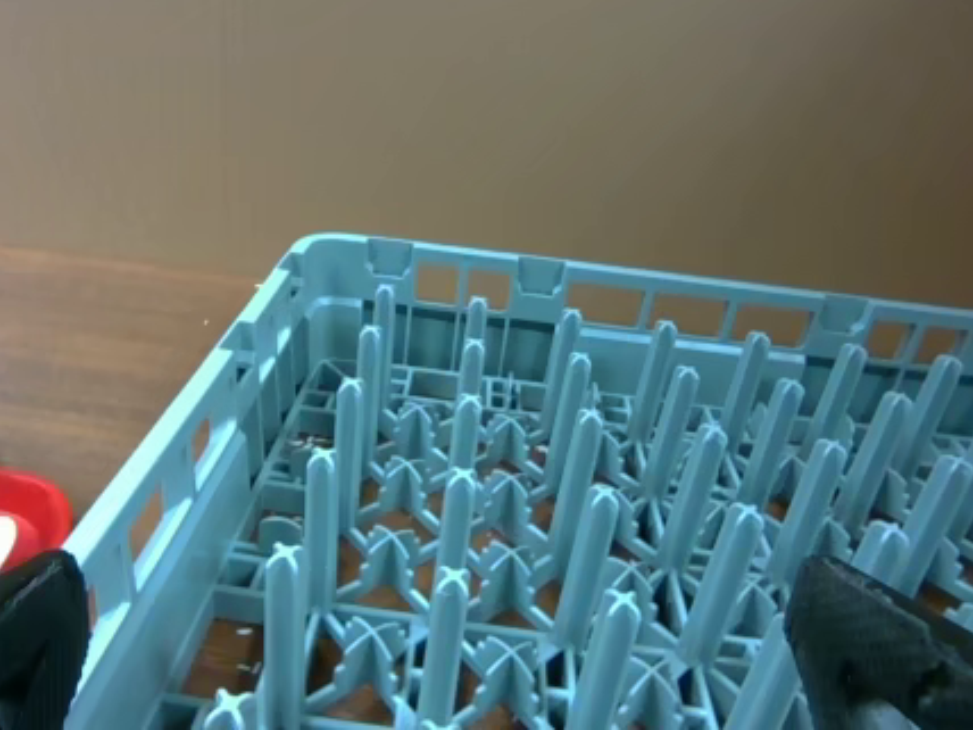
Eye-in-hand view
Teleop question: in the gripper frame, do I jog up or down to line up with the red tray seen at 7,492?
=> Down.
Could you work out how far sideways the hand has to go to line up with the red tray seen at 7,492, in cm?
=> Left: 20.8 cm.
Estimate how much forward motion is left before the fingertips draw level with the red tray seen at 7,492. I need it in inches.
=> 8.3 in.
